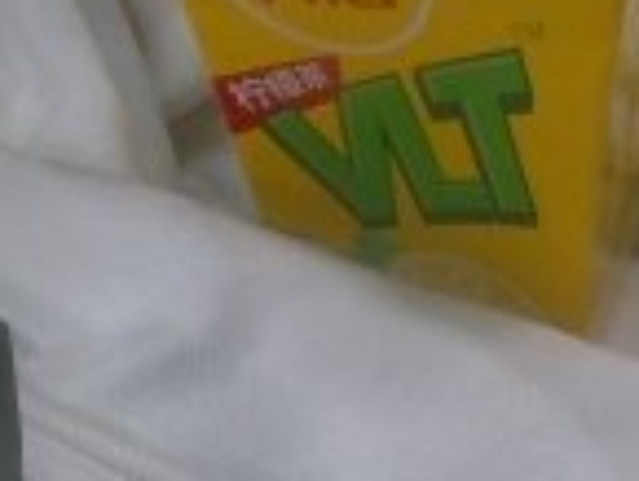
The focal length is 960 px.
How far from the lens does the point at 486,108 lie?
0.439ft

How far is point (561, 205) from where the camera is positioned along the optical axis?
5.54 inches

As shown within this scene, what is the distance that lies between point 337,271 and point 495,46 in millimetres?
39

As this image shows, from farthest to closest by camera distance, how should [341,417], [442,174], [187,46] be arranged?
[187,46] > [442,174] > [341,417]

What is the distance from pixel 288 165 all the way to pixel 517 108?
1.91 inches

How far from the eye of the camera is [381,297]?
0.139m

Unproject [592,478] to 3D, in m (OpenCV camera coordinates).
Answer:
(0.037, 0.033, 0.128)

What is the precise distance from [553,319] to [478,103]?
0.153 feet

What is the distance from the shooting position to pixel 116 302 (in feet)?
0.463

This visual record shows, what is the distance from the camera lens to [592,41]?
0.117m

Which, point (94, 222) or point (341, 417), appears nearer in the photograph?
point (341, 417)

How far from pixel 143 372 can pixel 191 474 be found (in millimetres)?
16

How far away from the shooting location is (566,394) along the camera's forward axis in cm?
13.4

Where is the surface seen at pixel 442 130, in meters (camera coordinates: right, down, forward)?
(0.018, -0.016, 0.142)

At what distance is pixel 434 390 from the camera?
0.131m

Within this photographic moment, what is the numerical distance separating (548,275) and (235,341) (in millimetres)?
54

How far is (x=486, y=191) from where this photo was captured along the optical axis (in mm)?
147

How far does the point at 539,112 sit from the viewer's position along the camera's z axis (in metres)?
0.130

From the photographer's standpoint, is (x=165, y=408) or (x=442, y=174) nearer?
(x=165, y=408)

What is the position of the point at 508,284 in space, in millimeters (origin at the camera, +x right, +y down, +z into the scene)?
(32, 8, 161)

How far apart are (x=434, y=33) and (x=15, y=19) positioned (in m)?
0.095

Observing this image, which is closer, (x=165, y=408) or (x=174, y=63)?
(x=165, y=408)

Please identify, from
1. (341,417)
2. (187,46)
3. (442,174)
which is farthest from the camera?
(187,46)
